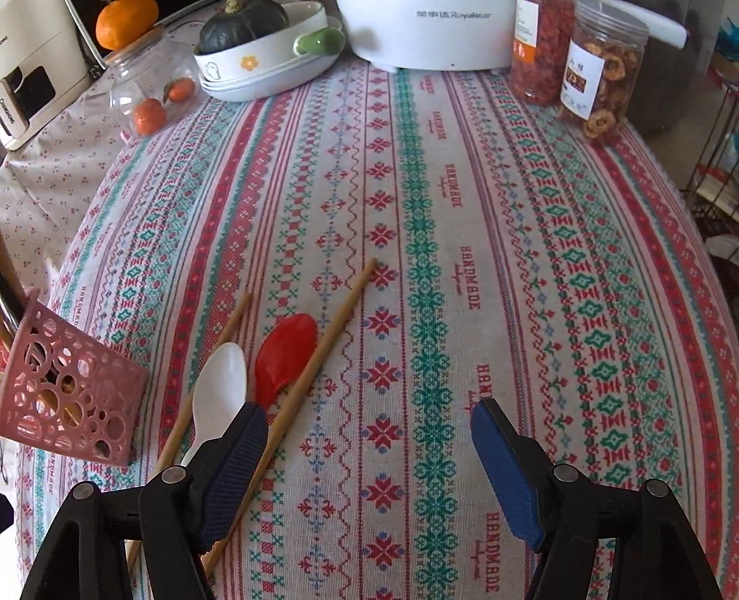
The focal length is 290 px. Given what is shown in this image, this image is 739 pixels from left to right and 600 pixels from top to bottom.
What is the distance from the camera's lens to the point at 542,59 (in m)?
0.201

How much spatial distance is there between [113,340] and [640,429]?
0.342 metres

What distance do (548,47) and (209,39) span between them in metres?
0.325

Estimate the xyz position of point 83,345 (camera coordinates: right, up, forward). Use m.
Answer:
(-0.154, -0.019, 0.133)

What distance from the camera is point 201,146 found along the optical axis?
0.283 metres

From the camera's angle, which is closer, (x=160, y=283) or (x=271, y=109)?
(x=160, y=283)

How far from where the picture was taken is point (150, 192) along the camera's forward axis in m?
0.267

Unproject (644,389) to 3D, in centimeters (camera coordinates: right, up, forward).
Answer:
(14.6, -4.2, 13.5)

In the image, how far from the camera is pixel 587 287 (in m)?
0.167

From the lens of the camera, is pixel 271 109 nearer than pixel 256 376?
No

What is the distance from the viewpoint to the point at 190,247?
22.3 centimetres

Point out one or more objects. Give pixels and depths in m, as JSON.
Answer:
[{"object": "white spoon", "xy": [219, 387], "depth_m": 0.160}, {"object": "red spoon", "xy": [284, 355], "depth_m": 0.169}]

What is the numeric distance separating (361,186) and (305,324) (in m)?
0.106

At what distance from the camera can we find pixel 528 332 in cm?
16.3

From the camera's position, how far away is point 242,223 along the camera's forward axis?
22.5 cm

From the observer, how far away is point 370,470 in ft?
0.476

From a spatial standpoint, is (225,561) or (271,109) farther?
(271,109)

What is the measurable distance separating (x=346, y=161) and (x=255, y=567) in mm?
268
